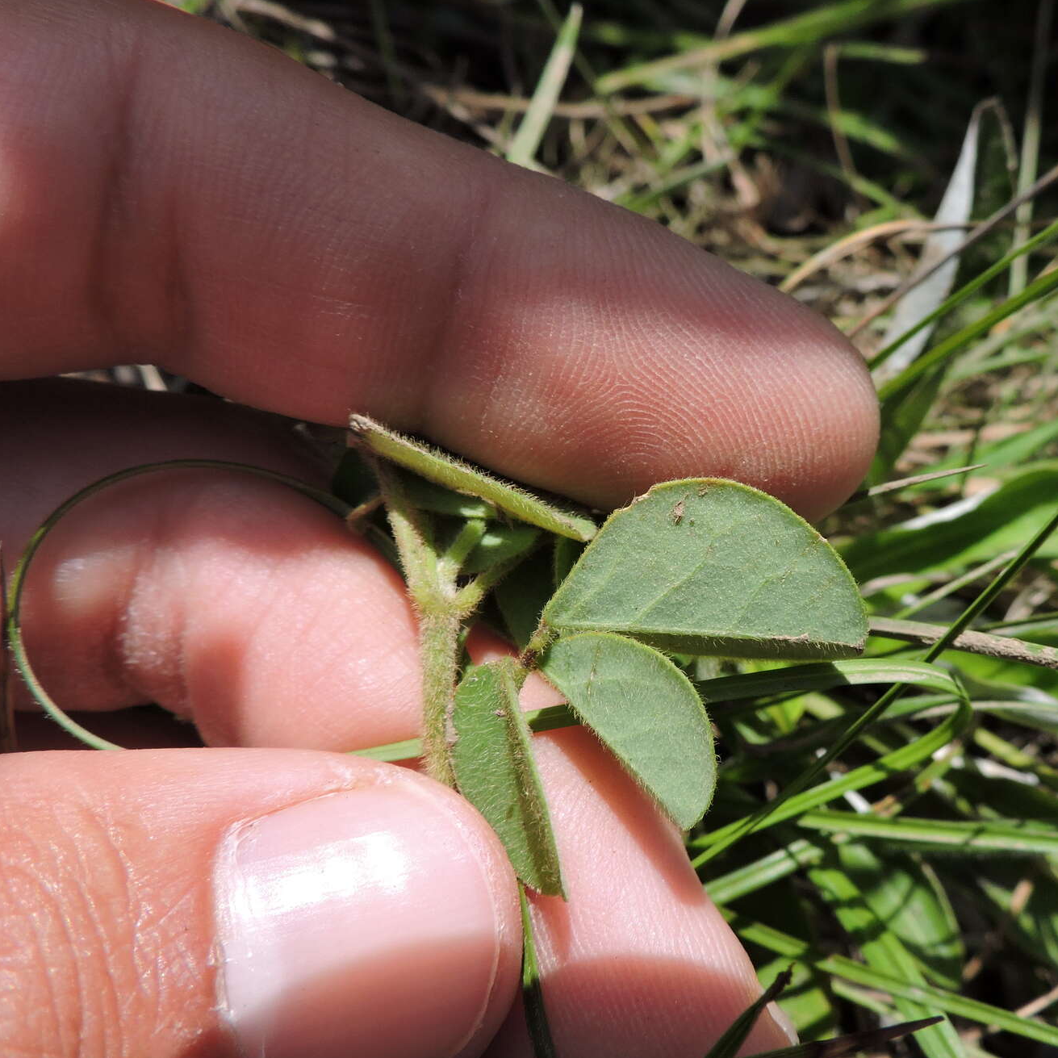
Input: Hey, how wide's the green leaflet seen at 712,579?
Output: 0.9 cm
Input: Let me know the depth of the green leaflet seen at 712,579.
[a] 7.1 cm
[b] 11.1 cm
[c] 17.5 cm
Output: a
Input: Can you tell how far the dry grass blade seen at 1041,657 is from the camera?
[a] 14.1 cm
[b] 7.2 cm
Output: b
